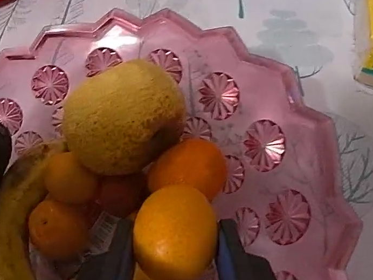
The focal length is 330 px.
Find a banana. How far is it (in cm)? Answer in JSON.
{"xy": [7, 230], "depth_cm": 18.1}
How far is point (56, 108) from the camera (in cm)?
23.3
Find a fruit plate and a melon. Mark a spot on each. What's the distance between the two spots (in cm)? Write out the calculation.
Fruit plate: pixel (314, 149), depth ≈ 15.6 cm
Melon: pixel (123, 122), depth ≈ 16.0 cm
Gap across the image ≈ 9.7 cm
Depth gap = 16.0 - 15.6 = 0.4 cm
Total distance = sqrt(gap across the image^2 + depth gap^2) = sqrt(9.7^2 + 0.4^2) = 9.7 cm
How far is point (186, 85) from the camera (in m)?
0.214
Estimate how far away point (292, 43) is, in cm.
26.7
